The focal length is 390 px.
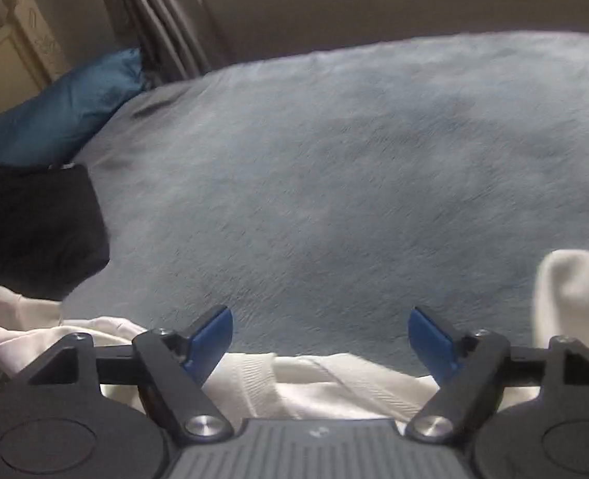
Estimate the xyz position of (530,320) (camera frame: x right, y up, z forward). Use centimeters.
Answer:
(14.2, -5.0, 20.0)

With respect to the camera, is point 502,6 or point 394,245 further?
point 502,6

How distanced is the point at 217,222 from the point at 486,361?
341mm

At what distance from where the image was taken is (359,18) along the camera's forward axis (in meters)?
1.195

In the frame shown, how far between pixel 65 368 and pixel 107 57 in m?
1.235

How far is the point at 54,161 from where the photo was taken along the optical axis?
79.5cm

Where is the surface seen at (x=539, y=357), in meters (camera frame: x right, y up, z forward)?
(0.059, -0.030, 0.078)

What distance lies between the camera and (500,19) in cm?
94.7

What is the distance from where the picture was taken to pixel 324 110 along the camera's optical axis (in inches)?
18.84

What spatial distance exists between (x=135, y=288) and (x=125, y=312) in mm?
29

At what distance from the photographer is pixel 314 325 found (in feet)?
0.864

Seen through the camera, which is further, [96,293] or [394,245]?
[96,293]

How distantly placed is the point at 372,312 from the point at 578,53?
45.1 cm

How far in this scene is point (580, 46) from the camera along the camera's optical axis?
1.226 feet

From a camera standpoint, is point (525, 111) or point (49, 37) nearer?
point (525, 111)

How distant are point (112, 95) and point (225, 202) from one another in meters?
0.778

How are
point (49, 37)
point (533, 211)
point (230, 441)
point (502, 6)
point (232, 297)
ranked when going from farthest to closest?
point (49, 37)
point (502, 6)
point (232, 297)
point (533, 211)
point (230, 441)

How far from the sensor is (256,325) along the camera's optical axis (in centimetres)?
28.2

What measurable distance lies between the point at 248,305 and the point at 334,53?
504 millimetres

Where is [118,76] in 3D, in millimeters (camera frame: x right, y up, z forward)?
(-524, 474, 989)

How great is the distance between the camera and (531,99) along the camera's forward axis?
0.339 meters

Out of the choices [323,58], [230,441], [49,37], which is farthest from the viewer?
[49,37]

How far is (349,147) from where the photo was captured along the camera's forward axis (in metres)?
0.399
